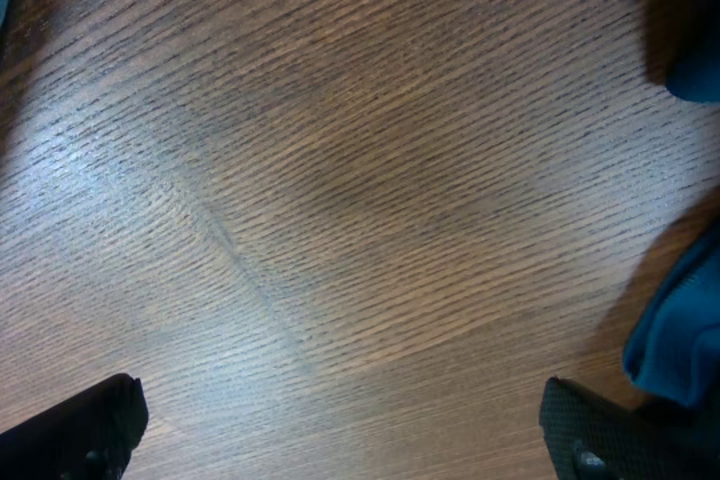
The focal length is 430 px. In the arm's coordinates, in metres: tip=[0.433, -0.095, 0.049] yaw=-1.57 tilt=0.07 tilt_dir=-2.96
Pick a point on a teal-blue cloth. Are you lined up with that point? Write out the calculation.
Teal-blue cloth: pixel (710, 311)
Going straight down, the gripper lands at: (341, 260)
Gap right in the picture ≈ 0.117 m
Gap up in the picture ≈ -0.010 m
Picture right, in the arm's axes = (cos(yaw), sin(yaw)) = (cos(-1.57), sin(-1.57)) = (0.001, -1.000)
Picture up, in the arm's axes = (-sin(yaw), cos(yaw)) = (1.000, 0.001)
Move = gap right × picture right + gap up × picture up = 0.117 × (0.001, -1.000) + (-0.010) × (1.000, 0.001) = (-0.010, -0.117) m
Goal = tip + move = (0.433, -0.095) + (-0.010, -0.117) = (0.423, -0.212) m
Distance to move = √((-0.010)² + (-0.117)²) = 0.117 m
Lined up (within 0.02 m)? 0.117 ≥ 0.02, so no
